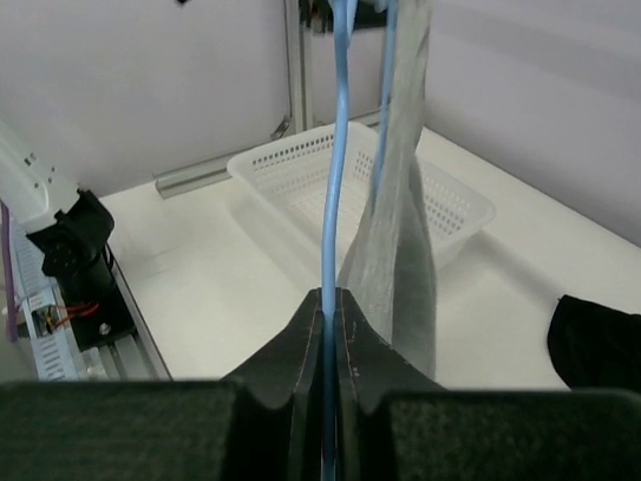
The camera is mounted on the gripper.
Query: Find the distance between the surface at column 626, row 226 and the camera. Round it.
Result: about 30 in
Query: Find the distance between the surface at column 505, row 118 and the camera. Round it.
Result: about 35 in
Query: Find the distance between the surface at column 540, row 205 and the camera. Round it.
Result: about 32 in
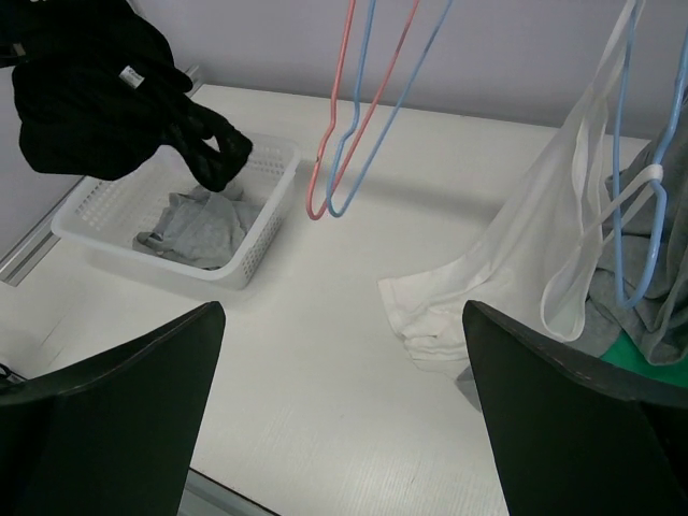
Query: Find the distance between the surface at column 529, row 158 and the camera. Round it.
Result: about 27 in
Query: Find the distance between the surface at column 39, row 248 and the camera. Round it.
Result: about 30 in
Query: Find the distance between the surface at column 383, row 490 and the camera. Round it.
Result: about 18 in
